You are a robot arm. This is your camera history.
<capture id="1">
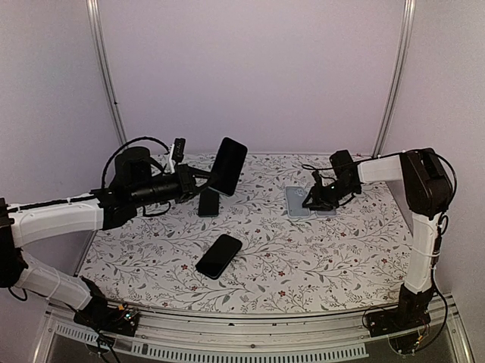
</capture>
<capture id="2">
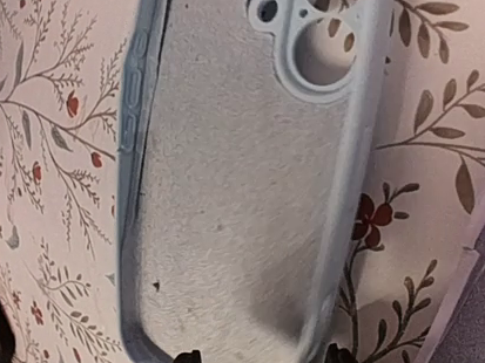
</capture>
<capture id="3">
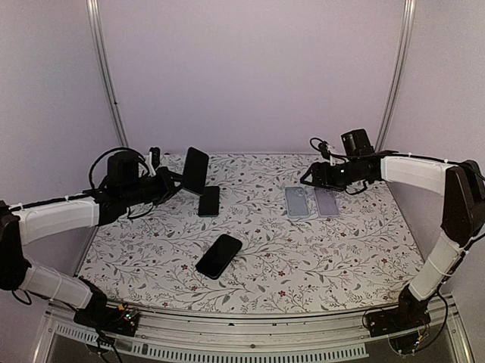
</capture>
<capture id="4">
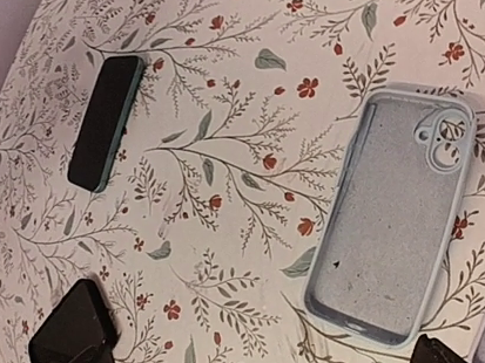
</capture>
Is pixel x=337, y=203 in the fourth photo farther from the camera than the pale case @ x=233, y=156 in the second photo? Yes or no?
yes
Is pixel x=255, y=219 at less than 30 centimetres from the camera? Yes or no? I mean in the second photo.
yes
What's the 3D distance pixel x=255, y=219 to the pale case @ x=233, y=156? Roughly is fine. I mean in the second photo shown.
around 2 centimetres
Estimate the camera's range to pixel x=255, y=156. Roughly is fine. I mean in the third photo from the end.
around 11 centimetres
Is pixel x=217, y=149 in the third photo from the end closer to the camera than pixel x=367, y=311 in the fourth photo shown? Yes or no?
yes
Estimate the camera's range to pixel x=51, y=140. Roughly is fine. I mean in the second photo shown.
around 18 centimetres
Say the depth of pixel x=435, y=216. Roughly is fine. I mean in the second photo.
around 8 centimetres
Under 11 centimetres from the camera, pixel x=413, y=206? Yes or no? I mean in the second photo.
yes
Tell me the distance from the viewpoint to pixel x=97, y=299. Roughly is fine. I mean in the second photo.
around 17 centimetres
